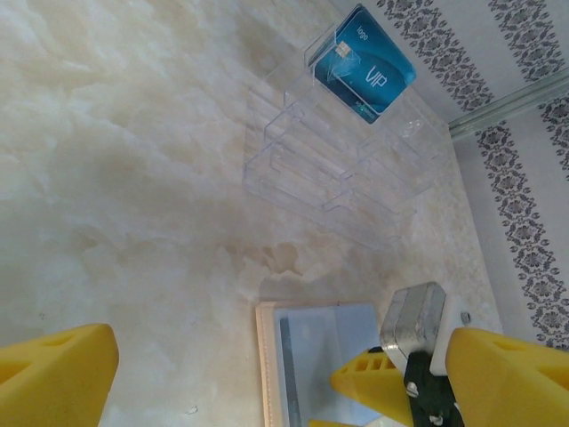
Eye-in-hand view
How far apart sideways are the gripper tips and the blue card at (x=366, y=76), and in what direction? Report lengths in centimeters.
right 6.9 centimeters
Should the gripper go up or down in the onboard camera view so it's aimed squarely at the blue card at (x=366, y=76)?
up
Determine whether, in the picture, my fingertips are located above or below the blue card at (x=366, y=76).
below
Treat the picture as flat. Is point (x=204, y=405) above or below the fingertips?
below
